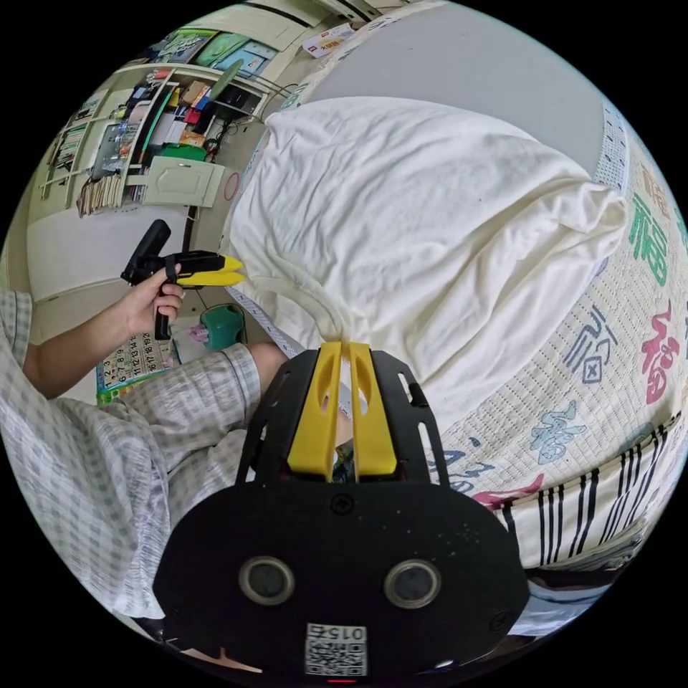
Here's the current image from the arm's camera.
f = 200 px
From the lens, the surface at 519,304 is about 14.4 cm away.
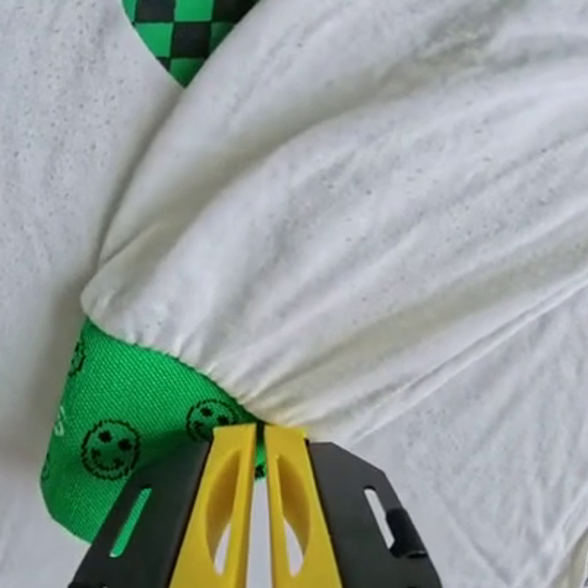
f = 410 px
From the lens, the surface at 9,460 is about 17.6 cm away.
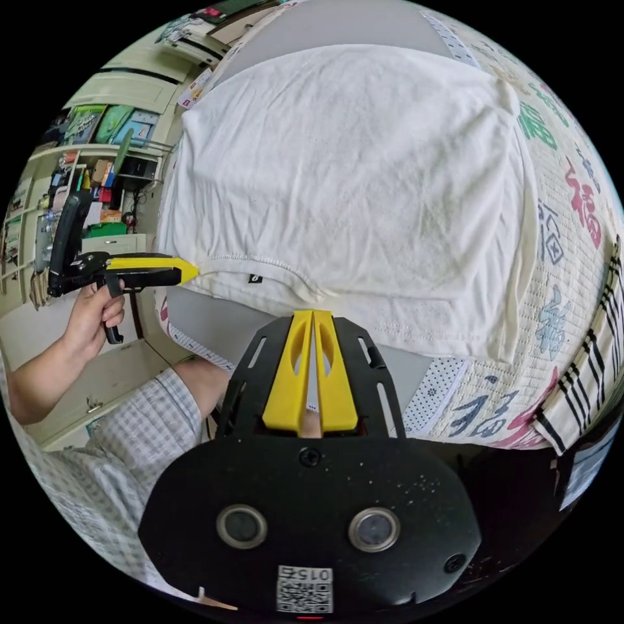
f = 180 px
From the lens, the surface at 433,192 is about 11.5 cm away.
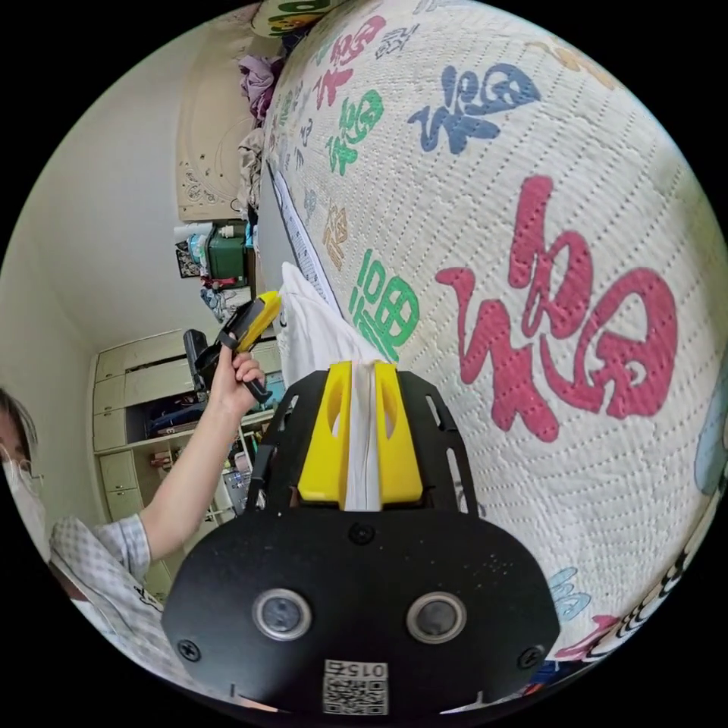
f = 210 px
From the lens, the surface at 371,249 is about 17.1 cm away.
